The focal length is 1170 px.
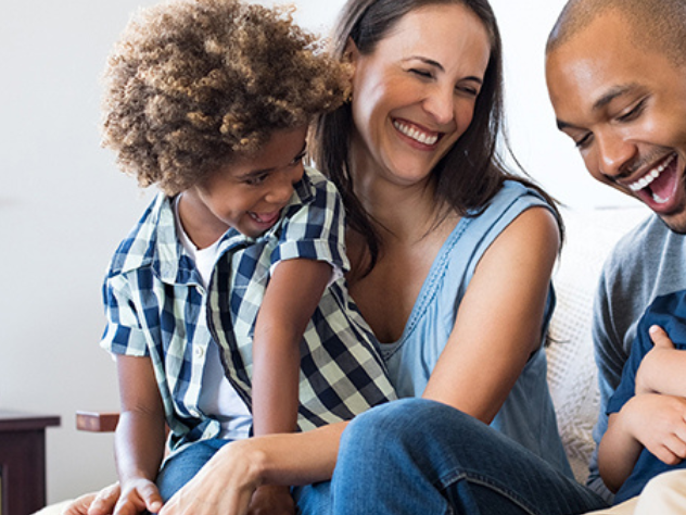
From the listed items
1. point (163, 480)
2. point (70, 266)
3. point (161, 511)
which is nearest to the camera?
point (161, 511)

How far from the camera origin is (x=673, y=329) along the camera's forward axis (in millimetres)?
1307

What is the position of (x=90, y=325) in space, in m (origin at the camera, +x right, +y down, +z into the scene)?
(-0.68, 0.18, 3.25)

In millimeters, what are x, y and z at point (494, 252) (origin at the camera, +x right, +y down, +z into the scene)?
(193, -6, 1492)

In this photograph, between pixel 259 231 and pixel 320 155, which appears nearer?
pixel 259 231

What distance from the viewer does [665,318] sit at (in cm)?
134

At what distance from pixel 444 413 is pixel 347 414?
388 millimetres

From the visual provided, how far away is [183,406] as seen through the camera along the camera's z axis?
1534 mm

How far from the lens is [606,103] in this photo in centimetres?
148

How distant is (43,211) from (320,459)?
211cm

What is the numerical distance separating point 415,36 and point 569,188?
39.7 inches

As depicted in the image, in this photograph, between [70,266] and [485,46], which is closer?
[485,46]

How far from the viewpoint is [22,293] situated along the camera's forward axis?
3.16 meters

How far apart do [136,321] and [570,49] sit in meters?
0.67

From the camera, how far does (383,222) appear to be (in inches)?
65.7

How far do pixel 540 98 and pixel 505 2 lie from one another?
26 centimetres

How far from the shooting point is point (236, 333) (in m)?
1.48

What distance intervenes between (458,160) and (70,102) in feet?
6.08

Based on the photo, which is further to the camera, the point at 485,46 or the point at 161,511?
the point at 485,46

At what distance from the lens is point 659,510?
0.98 metres

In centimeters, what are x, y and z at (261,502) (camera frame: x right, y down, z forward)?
(-9, 27, 129)

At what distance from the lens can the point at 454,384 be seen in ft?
4.58

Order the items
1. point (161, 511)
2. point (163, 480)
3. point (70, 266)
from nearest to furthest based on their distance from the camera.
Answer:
point (161, 511) → point (163, 480) → point (70, 266)
